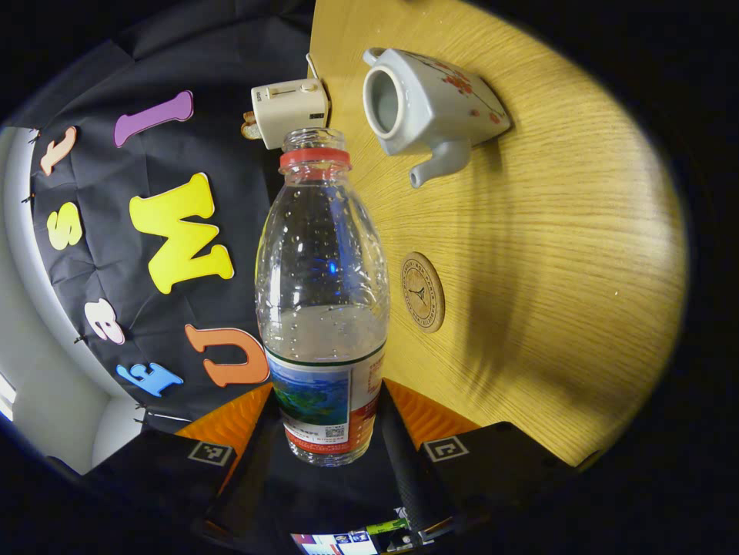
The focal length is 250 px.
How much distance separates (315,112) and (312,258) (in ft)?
1.44

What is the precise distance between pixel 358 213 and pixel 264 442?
122 mm

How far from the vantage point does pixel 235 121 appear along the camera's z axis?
460 millimetres

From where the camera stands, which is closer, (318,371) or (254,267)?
(318,371)

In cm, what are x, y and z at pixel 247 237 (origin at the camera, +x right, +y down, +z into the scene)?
(-30.9, -11.8, 55.9)

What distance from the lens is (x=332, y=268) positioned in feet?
0.29

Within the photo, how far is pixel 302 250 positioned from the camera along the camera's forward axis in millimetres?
86

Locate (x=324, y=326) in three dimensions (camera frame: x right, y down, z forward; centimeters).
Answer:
(-1.7, 2.1, 8.9)

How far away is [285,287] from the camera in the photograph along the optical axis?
0.09m

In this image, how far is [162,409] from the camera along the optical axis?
0.66 meters

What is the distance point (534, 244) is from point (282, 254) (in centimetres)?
14.5

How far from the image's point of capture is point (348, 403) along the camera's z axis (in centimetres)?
9.7

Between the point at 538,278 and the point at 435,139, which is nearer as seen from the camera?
the point at 435,139

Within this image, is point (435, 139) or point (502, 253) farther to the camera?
point (502, 253)

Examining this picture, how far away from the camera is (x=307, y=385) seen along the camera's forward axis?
0.298 ft

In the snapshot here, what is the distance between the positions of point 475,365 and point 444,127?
0.23 metres

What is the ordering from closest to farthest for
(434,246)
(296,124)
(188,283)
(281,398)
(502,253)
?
1. (281,398)
2. (502,253)
3. (434,246)
4. (296,124)
5. (188,283)

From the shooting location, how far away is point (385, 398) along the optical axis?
0.12 m

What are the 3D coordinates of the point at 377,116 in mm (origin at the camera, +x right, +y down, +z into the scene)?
(10, -115, 123)

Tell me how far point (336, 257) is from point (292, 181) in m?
0.04

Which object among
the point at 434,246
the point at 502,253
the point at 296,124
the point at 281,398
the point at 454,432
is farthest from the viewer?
the point at 296,124

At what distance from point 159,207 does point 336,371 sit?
2.400 feet

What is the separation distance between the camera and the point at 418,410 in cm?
10.0
